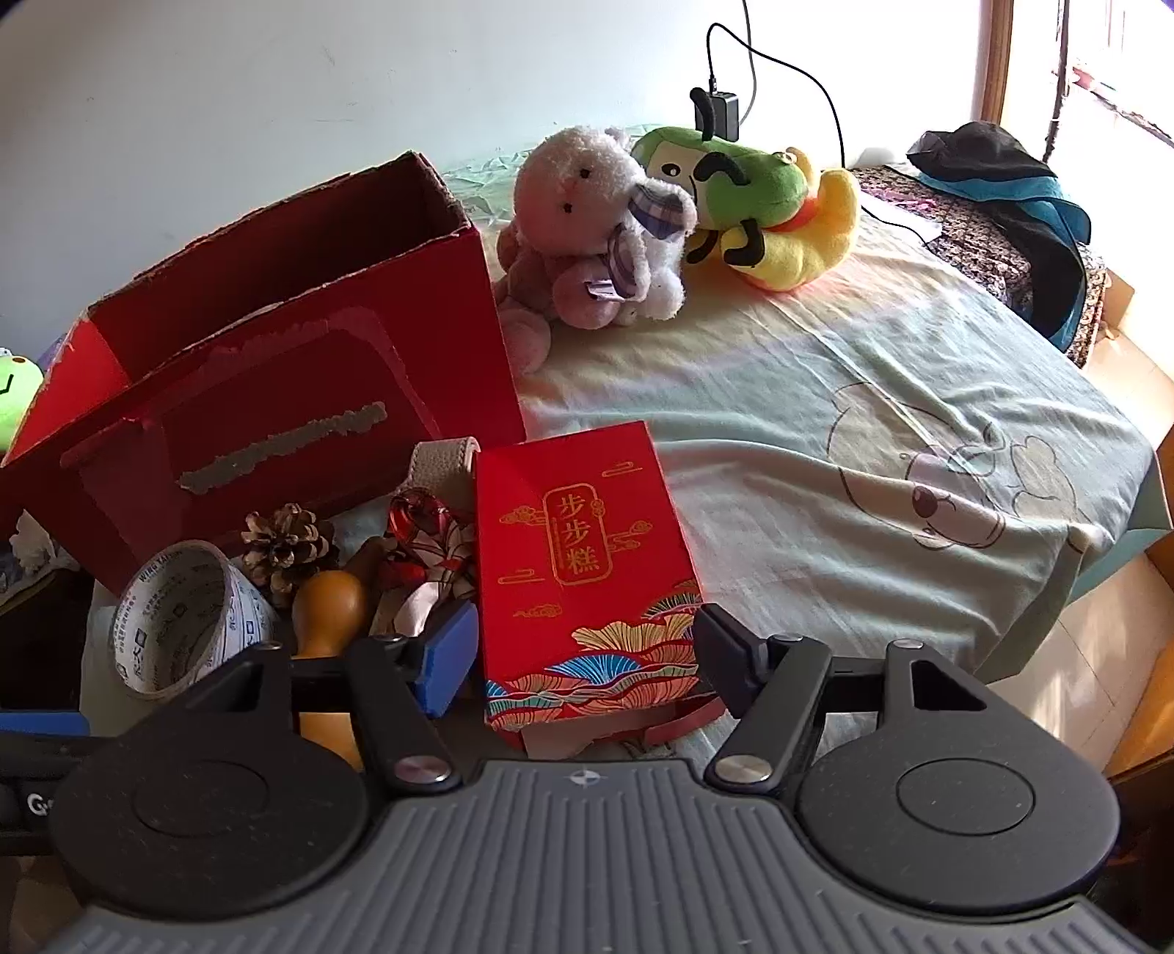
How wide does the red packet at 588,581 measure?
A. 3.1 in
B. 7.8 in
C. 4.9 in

A.

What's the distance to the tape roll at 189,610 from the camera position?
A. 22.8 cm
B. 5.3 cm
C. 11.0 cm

A.

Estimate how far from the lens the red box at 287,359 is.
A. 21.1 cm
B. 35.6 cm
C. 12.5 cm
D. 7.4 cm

A.

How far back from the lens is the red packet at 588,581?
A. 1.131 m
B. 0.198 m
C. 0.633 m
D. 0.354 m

B.

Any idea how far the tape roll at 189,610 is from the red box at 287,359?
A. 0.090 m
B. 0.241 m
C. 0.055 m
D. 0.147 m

D.

